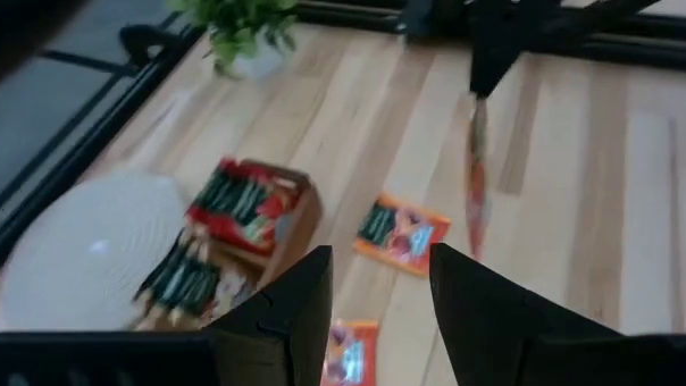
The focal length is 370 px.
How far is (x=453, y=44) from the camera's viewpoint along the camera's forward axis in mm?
483

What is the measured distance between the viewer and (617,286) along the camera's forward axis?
29.9cm

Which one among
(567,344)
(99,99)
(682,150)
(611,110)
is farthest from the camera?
(99,99)

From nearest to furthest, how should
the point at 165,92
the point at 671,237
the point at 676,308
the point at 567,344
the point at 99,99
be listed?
the point at 567,344 < the point at 676,308 < the point at 671,237 < the point at 165,92 < the point at 99,99

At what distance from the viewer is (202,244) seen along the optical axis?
0.957 ft

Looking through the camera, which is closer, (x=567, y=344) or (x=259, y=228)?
(x=567, y=344)

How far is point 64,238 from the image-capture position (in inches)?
15.51

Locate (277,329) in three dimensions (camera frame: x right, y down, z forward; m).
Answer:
(-0.011, 0.022, 0.060)

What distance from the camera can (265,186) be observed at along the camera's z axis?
0.335 m

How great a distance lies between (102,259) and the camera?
374 mm

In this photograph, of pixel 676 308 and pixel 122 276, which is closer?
pixel 676 308

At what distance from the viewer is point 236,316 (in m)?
0.065

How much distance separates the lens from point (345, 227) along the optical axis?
1.194ft

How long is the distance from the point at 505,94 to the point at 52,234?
52.9cm

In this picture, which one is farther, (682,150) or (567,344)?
(682,150)

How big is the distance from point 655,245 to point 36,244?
605mm

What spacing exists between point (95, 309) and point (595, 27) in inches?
23.31

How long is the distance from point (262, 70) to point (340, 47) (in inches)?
4.43

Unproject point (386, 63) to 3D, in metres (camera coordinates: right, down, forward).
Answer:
(0.057, -0.169, 0.481)

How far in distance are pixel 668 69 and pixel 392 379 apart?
0.461m

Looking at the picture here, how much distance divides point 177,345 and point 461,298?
62mm

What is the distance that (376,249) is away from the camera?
34.3cm

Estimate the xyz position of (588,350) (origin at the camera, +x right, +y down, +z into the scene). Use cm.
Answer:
(3.0, 1.9, 4.4)
